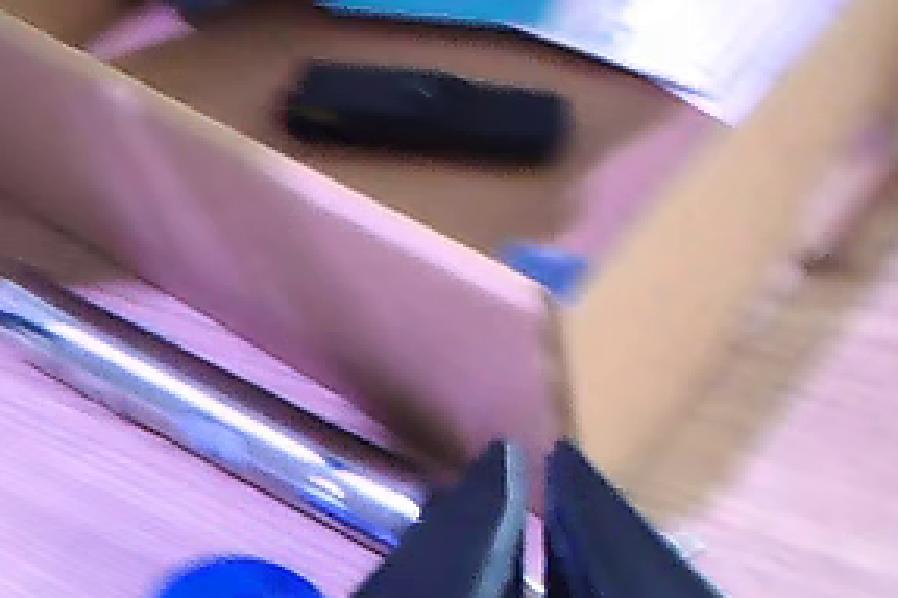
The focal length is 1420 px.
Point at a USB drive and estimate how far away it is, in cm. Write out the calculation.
Pixel: (420, 108)
Endpoints: (283, 97), (569, 131)
Size in pixels = √((569 − 283)² + (131 − 97)²) = 288 px
Actual size ≈ 7.1 cm
Distance = focal length × actual size ÷ size in pixels = 1420 × 7.1 ÷ 288 = 35.0 cm
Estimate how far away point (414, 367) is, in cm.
25.8
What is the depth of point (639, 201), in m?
0.323
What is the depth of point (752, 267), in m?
0.283
